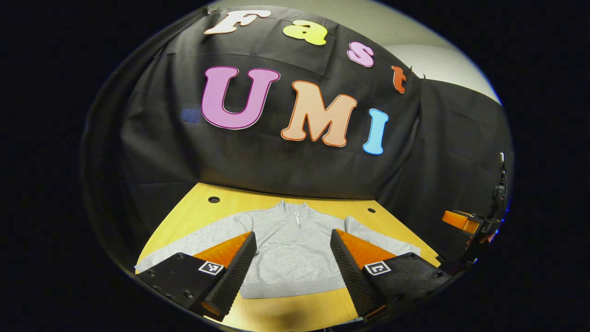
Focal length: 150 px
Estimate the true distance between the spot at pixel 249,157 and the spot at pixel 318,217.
42.6 cm
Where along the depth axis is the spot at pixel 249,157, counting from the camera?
62.9 cm
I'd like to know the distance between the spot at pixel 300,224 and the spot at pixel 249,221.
19.8 cm
